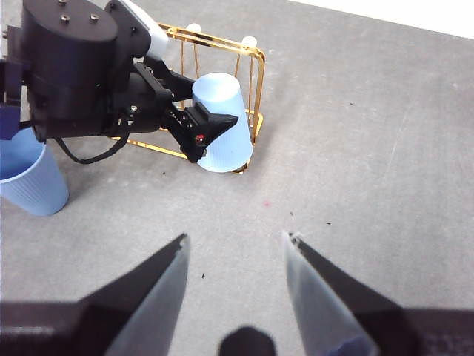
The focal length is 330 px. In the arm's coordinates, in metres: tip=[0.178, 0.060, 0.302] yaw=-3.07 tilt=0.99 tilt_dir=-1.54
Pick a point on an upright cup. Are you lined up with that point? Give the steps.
Upright cup: pixel (26, 174)
Where the gripper would land, going straight down: (221, 348)
Error right in the image ≈ -0.216 m
Error up in the image ≈ 0.149 m
Image right, in the arm's axes = (cos(yaw), sin(yaw)) = (cos(-3.07), sin(-3.07)) = (-0.997, -0.072)
Image up, in the arm's axes = (-sin(yaw), cos(yaw)) = (0.072, -0.997)
Move = error right × image right + error up × image up = -0.216 × (-0.997, -0.072) + 0.149 × (0.072, -0.997) = (0.226, -0.133) m
Goal = tip + move = (0.178, 0.060) + (0.226, -0.133) = (0.404, -0.073) m
Length of the move = √(0.226² + (-0.133)²) = 0.262 m
Lined up (within 0.02 m)? 0.262 ≥ 0.02, so no
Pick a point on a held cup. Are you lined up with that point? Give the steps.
Held cup: pixel (228, 148)
Where the gripper would land, going straight down: (221, 348)
Error right in the image ≈ -0.004 m
Error up in the image ≈ 0.215 m
Image right, in the arm's axes = (cos(yaw), sin(yaw)) = (cos(-3.07), sin(-3.07)) = (-0.997, -0.072)
Image up, in the arm's axes = (-sin(yaw), cos(yaw)) = (0.072, -0.997)
Move = error right × image right + error up × image up = -0.004 × (-0.997, -0.072) + 0.215 × (0.072, -0.997) = (0.019, -0.214) m
Goal = tip + move = (0.178, 0.060) + (0.019, -0.214) = (0.197, -0.154) m
Length of the move = √(0.019² + (-0.214)²) = 0.215 m
Lined up (within 0.02 m)? 0.215 ≥ 0.02, so no
